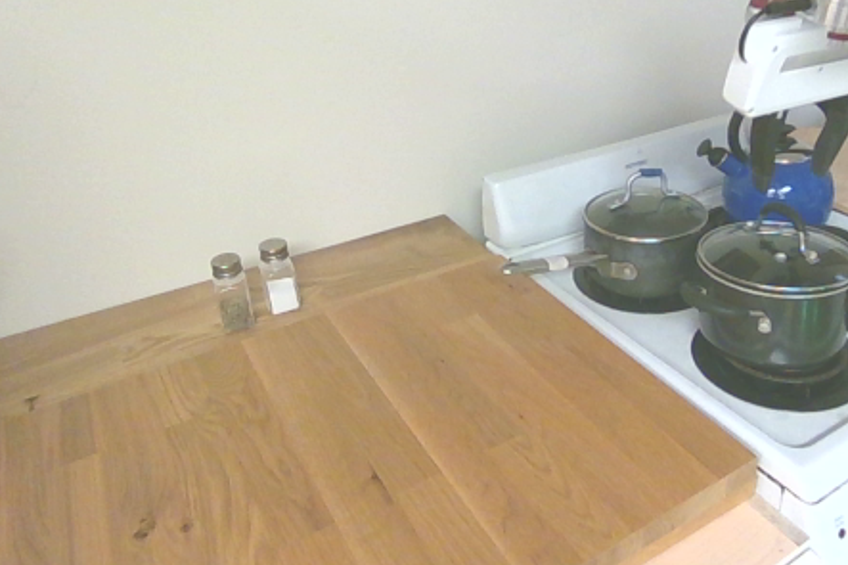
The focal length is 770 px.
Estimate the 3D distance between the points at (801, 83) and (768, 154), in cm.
7.6
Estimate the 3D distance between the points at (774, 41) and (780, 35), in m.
0.007
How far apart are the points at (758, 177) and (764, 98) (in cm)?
11.0
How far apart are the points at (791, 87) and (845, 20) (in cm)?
6.9
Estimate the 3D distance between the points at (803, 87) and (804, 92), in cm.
0.8
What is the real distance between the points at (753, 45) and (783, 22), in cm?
3.4
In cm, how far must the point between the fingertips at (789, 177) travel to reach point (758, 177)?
4.1
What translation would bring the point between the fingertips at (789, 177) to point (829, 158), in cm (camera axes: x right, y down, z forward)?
3.7, -1.9, -0.7
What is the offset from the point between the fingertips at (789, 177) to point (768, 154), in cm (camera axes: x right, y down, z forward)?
-3.7, -2.0, -4.7
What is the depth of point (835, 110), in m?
0.73
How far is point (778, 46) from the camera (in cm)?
62.8
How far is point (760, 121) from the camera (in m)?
0.70
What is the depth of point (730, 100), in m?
0.66
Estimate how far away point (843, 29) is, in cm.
62.7
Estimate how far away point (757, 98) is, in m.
0.65
